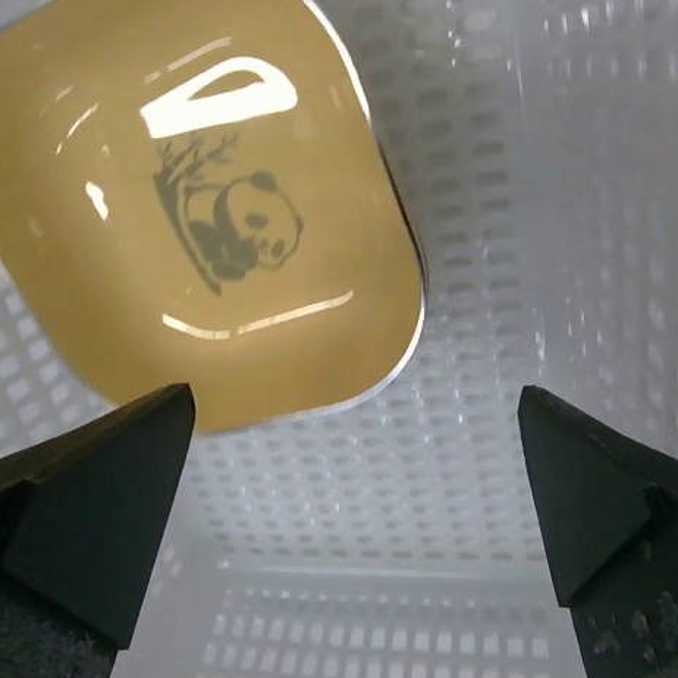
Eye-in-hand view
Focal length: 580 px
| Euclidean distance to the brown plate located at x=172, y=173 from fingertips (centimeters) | 11.3 |
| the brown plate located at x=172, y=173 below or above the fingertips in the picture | above |
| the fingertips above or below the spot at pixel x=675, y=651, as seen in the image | above |
